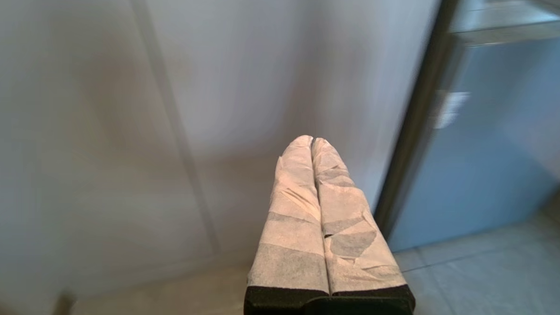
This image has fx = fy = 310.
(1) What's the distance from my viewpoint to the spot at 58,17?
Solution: approx. 0.459 metres
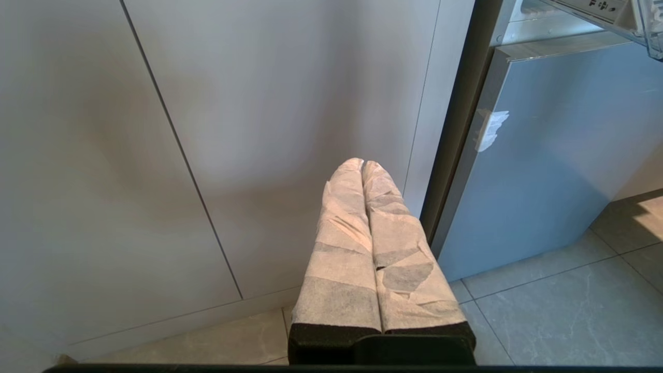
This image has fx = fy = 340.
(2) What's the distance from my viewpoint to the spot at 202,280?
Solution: approx. 0.861 metres
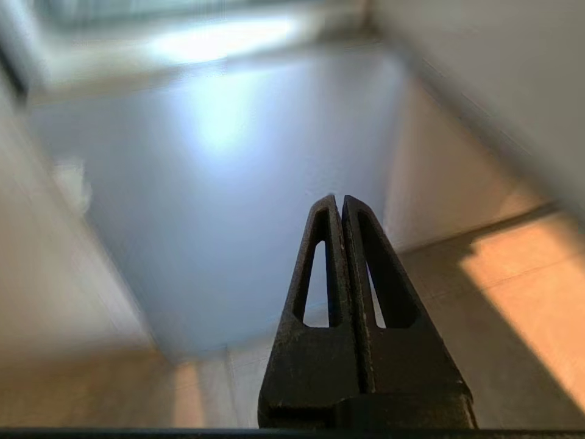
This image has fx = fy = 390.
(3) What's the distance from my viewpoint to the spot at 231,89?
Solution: approx. 0.627 metres
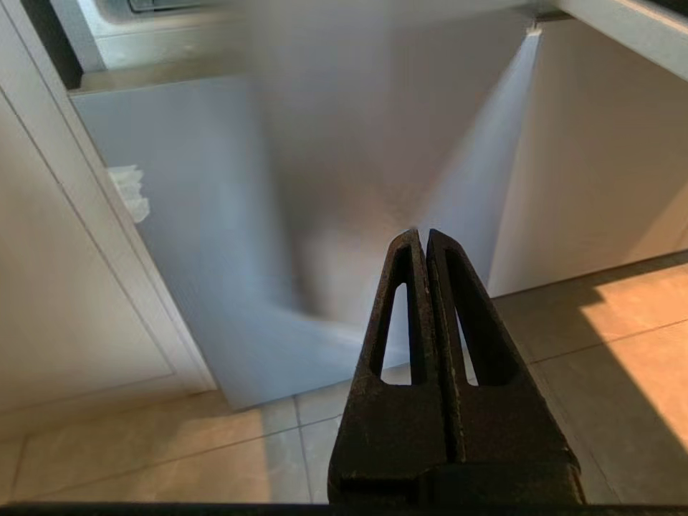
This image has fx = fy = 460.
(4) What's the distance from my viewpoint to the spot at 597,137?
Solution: approx. 0.866 metres
